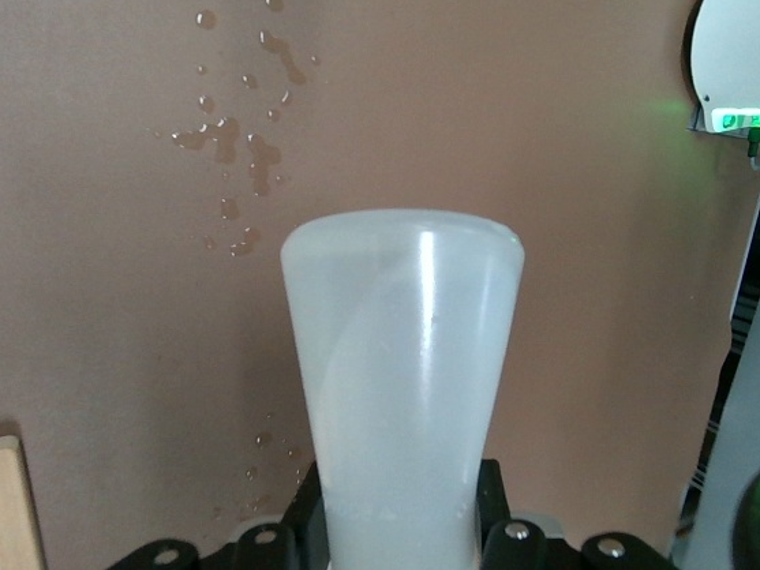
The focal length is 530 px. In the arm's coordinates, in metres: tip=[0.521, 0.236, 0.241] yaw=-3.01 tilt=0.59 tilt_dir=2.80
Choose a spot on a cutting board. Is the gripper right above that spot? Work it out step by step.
Cutting board: at (22, 563)
Spot straight below the gripper: (233, 269)
Error right in the image ≈ -0.153 m
Error up in the image ≈ -0.156 m
Image right, in the arm's axes = (cos(yaw), sin(yaw)) = (cos(-3.01), sin(-3.01)) = (-0.991, -0.131)
Image up, in the arm's axes = (-sin(yaw), cos(yaw)) = (0.131, -0.991)
Move = error right × image right + error up × image up = -0.153 × (-0.991, -0.131) + (-0.156) × (0.131, -0.991) = (0.131, 0.175) m
Target = tip + move = (0.521, 0.236) + (0.131, 0.175) = (0.652, 0.411) m
Length of the move = √(0.131² + 0.175²) = 0.219 m
Lined up (within 0.02 m)? 0.219 ≥ 0.02, so no
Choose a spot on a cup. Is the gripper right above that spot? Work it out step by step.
Cup: at (401, 293)
Spot straight below the gripper: (233, 269)
Error right in the image ≈ -0.010 m, ignoring height (the point only appears right of the landing spot because of the viewpoint)
Error up in the image ≈ 0.074 m, ignoring height (the point only appears below the landing spot because of the viewpoint)
Image right, in the arm's axes = (cos(yaw), sin(yaw)) = (cos(-3.01), sin(-3.01)) = (-0.991, -0.131)
Image up, in the arm's axes = (-sin(yaw), cos(yaw)) = (0.131, -0.991)
Move = error right × image right + error up × image up = -0.010 × (-0.991, -0.131) + 0.074 × (0.131, -0.991) = (0.020, -0.072) m
Target = tip + move = (0.521, 0.236) + (0.020, -0.072) = (0.541, 0.164) m
Length of the move = √(0.020² + (-0.072)²) = 0.075 m
Lined up (within 0.02 m)? 0.075 ≥ 0.02, so no
